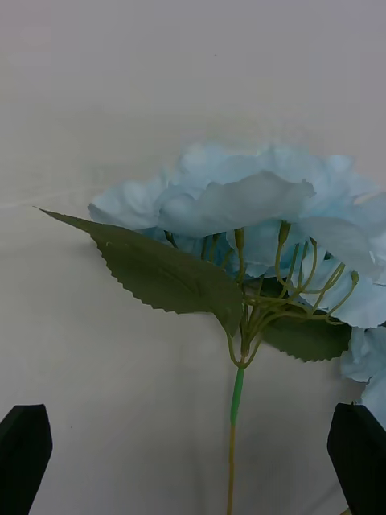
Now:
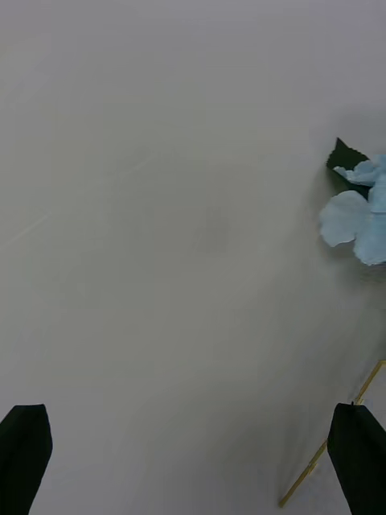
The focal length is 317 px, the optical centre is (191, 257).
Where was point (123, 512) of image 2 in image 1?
out of view
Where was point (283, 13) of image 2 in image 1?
out of view
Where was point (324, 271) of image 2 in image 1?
[312, 383]
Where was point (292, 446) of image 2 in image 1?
out of view
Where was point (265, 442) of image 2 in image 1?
out of view
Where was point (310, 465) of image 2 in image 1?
out of view
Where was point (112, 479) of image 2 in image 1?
out of view
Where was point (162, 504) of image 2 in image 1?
out of view
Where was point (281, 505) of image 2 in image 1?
out of view
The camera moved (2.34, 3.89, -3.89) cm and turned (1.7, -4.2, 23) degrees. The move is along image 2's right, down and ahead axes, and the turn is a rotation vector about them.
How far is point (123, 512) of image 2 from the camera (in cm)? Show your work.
In image 1: out of view, so can't triangulate
Estimated depth ≈ 21.2 cm
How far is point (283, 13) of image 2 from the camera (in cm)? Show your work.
In image 1: out of view, so can't triangulate
Estimated depth ≈ 25.9 cm
